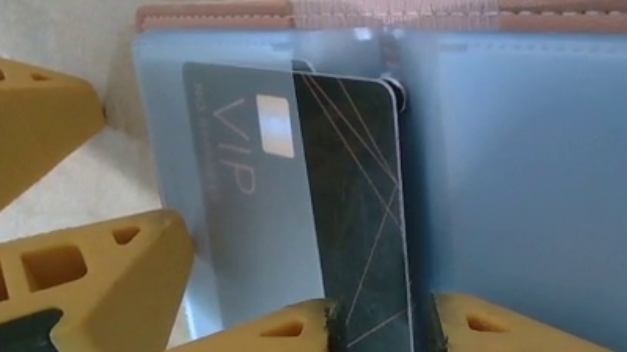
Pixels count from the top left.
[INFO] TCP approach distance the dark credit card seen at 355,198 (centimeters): 1.3
